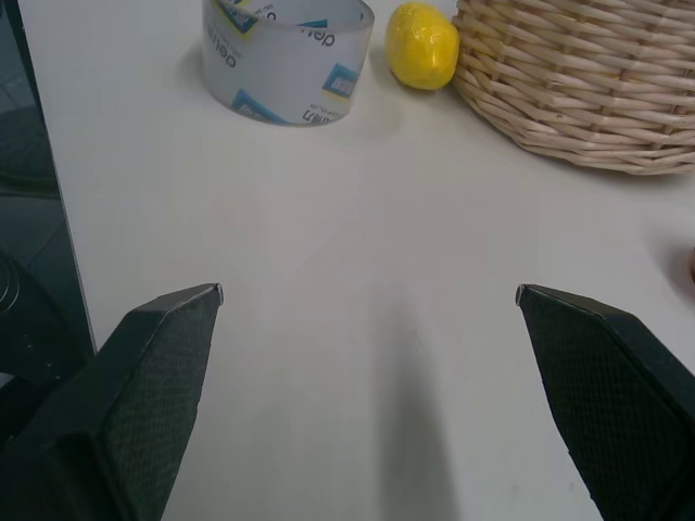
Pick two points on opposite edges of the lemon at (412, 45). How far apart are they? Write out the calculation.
Physical size ≈ 4.9 cm
Edge pixels: (384, 43), (459, 50)
Size in the image = √((459 − 384)² + (50 − 43)²) = 75 px
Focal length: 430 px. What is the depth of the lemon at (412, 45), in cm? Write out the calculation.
Distance from the camera = focal length × physical size / size in the image = 430 × 4.9 / 75 = 28.1 cm
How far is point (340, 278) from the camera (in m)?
0.168
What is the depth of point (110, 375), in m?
0.060
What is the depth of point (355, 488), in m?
0.117
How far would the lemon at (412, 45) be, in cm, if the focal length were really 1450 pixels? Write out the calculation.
Distance from the camera = focal length × physical size / size in the image = 1450 × 4.9 / 75 = 94.7 cm
